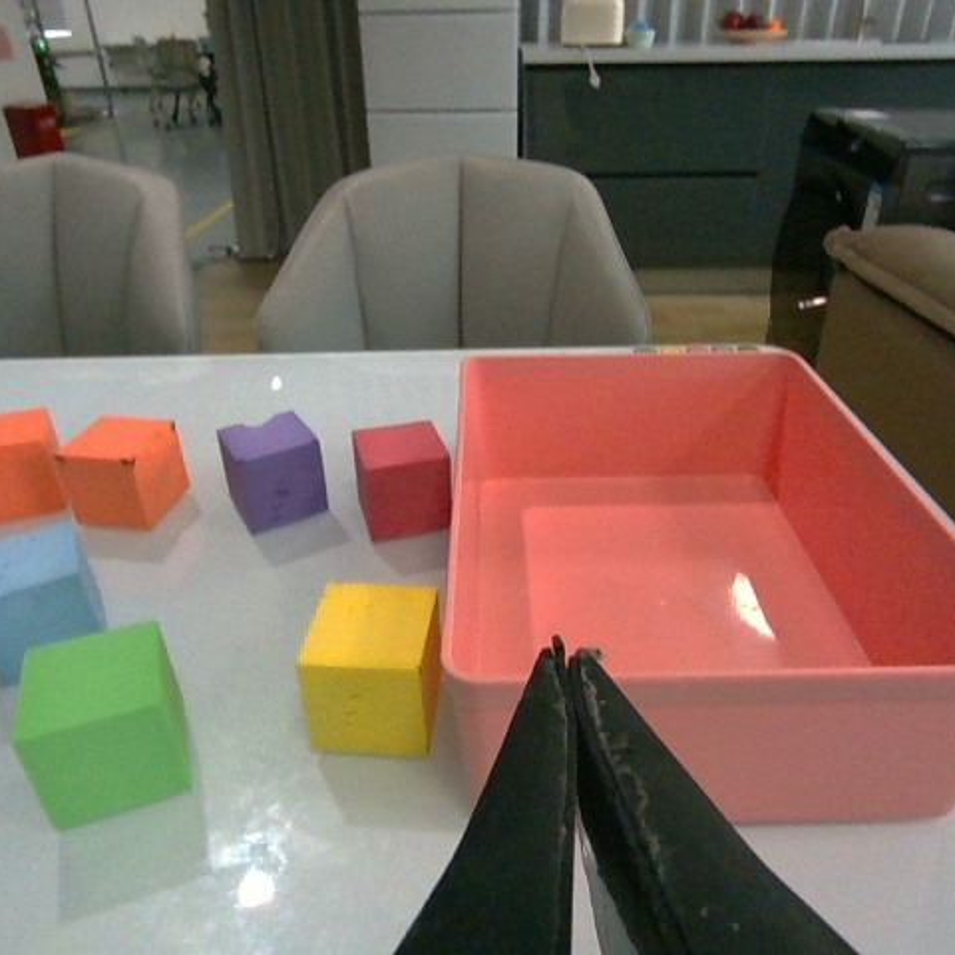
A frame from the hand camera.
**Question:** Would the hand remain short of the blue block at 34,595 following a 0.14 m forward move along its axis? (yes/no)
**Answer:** Yes

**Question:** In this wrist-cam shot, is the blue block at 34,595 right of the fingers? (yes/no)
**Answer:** No

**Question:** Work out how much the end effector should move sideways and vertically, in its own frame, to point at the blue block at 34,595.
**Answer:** Left: 0.250 m / down: 0.201 m

